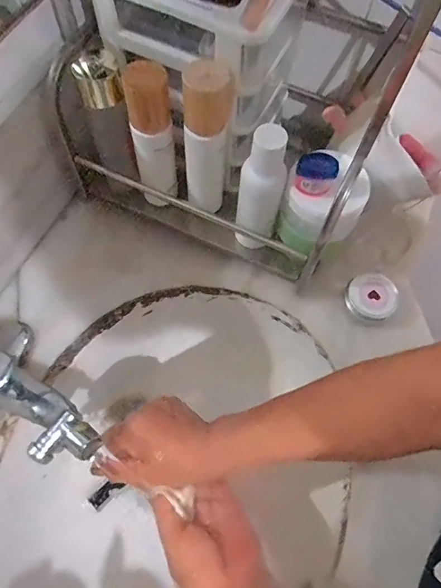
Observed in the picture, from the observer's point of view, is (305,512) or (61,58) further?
(305,512)

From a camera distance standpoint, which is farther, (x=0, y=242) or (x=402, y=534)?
(x=0, y=242)

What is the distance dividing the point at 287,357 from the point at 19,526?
372 millimetres

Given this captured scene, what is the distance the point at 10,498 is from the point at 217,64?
0.51 meters

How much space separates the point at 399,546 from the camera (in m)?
0.41

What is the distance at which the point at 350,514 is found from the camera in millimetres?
427

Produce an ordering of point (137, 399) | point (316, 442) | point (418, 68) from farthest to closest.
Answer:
point (137, 399) → point (418, 68) → point (316, 442)

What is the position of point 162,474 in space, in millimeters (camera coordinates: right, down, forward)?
(-54, 170, 403)

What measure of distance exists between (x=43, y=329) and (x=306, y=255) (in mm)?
304

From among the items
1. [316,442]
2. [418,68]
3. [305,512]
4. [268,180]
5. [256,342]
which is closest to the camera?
[316,442]

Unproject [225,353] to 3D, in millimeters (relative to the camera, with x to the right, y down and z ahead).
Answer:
(6, 82, 587)

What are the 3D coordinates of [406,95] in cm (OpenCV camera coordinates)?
(19.8, -21.1, 45.5)

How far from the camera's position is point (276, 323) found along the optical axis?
53.4cm

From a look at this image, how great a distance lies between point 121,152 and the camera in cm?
46.2

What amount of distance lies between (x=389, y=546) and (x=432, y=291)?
1.445 ft

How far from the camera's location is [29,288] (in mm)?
498

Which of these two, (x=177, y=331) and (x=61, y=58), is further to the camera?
(x=177, y=331)

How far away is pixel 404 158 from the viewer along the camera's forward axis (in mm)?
387

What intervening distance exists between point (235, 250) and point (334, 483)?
0.932 ft

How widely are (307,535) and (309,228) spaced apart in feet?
1.09

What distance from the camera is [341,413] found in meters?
0.34

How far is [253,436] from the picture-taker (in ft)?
1.21

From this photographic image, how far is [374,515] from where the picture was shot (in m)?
0.42
